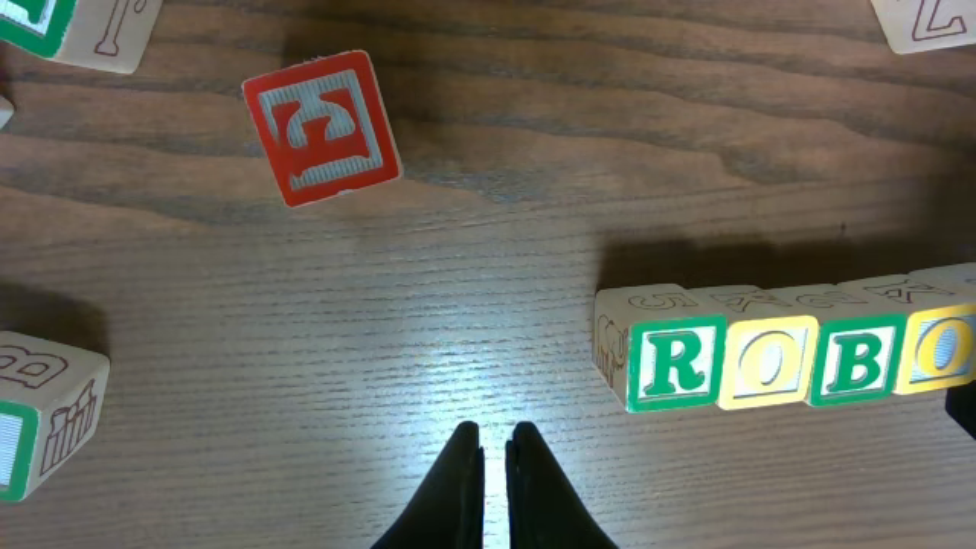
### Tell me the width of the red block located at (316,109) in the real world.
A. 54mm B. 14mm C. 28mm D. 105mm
C

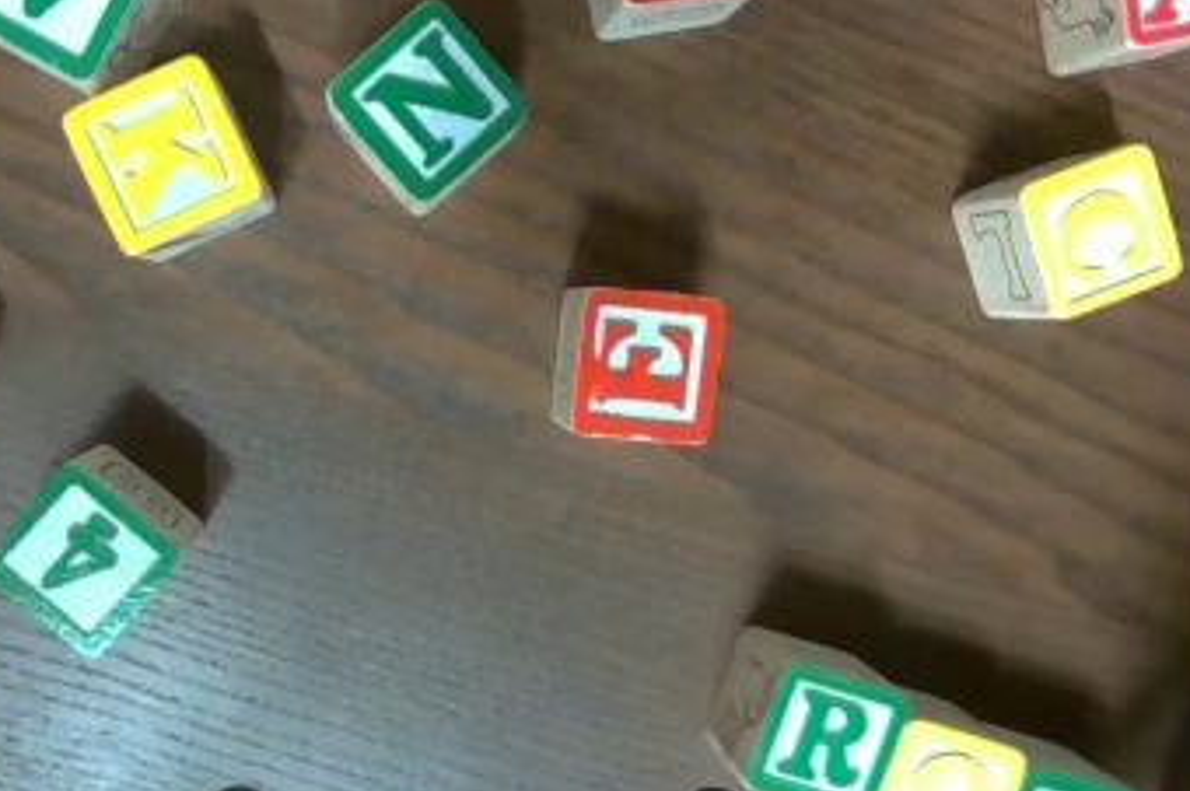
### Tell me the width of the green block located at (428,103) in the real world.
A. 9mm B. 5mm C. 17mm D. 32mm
D

